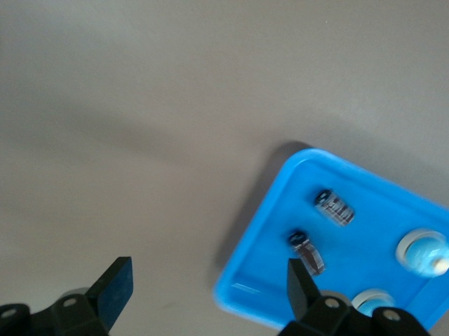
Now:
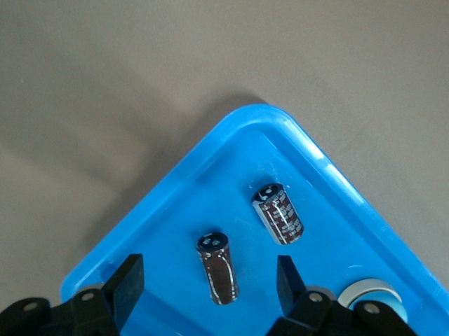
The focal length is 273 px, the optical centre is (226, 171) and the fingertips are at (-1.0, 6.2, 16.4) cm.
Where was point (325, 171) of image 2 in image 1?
[357, 173]
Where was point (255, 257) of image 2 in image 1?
[328, 238]
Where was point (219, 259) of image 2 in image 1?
[307, 246]
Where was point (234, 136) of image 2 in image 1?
[293, 172]
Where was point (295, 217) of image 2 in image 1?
[347, 205]
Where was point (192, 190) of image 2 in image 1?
[274, 210]
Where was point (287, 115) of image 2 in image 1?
[325, 150]
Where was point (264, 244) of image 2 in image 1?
[331, 229]
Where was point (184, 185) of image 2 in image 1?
[270, 210]
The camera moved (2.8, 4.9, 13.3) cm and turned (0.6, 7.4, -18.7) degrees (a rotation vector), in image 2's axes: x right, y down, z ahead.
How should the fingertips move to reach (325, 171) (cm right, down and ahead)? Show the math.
In image 1: (357, 173)
Lens distortion: small
Corrected for the turn = (357, 173) rotated by (-0.6, -7.4, 18.7) degrees = (309, 210)
Parallax in y = 210 - 171 = 39 px
Pixels from centre = 210 - 171 = 39 px
Depth = (focal length * move down - pixels from centre * move ahead) / parallax = (273 * 4.9 - 39 * 13.3) / 39 = (1337.7 - 518.7) / 39 = 819 / 39 = 21.0 cm
Right of the camera = (x - centre x) * depth / focal length = (325 - 226) * 21.0 / 273 = 7.6 cm
Down from the camera = (y - centre y) * depth / focal length = (171 - 171) * 21.0 / 273 = 0.0 cm
Offset = (right, down, depth) - fingertips = (7.6, 0.0, 21.0) - (-1.0, 6.2, 16.4) = (8.6, -6.2, 4.6) cm
Between the fingers? no
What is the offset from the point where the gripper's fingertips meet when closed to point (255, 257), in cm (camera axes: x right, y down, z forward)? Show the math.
In image 1: (328, 238)
Lens distortion: small
Corrected for the turn = (328, 238) rotated by (-0.6, -7.4, 18.7) degrees = (264, 261)
Parallax in x = 264 - 255 = 9 px, too small to triangulate
Depth ≈ 26.8 cm
Right of the camera = (x - centre x) * depth / focal length = (255 - 226) * 26.8 / 273 = 2.8 cm
Down from the camera = (y - centre y) * depth / focal length = (257 - 171) * 26.8 / 273 = 8.4 cm
Offset = (right, down, depth) - fingertips = (2.8, 8.4, 26.8) - (-1.0, 6.2, 16.4) = (3.8, 2.2, 10.4) cm
Between the fingers? no
